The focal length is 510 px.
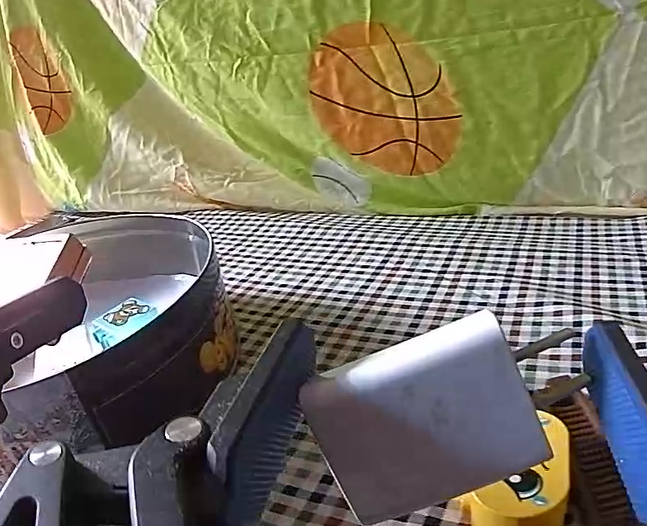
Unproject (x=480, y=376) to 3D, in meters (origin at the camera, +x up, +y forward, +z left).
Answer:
(-0.024, 0.098, -0.031)

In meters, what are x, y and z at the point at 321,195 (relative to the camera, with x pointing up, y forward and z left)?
(0.076, 0.574, 0.003)

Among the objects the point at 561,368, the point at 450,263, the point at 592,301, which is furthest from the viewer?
the point at 450,263

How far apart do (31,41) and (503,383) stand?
30.28 inches

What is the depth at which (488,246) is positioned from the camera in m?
0.44

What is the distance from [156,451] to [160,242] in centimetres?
37.4

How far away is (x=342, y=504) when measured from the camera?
21.3cm

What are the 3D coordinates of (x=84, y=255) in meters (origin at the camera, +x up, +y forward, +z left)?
(0.000, 0.187, 0.096)

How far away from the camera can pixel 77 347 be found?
1.153 ft

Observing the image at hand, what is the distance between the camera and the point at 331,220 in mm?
558

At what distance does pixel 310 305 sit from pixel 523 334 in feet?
0.53

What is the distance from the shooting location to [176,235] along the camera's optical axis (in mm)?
419

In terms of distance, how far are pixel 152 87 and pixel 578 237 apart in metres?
0.52

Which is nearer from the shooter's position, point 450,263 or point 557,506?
point 557,506

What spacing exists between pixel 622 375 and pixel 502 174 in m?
0.42

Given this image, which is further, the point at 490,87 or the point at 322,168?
the point at 322,168

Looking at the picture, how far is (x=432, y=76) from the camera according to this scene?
44.9 centimetres

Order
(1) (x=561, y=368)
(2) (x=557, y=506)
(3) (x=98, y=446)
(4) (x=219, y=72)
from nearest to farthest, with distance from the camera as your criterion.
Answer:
(2) (x=557, y=506) → (3) (x=98, y=446) → (1) (x=561, y=368) → (4) (x=219, y=72)

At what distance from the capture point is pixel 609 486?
0.17m

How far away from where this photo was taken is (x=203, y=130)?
1.922ft

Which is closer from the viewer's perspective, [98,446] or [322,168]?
[98,446]

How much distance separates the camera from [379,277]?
0.42 meters

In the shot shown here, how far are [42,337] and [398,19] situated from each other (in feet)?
1.36
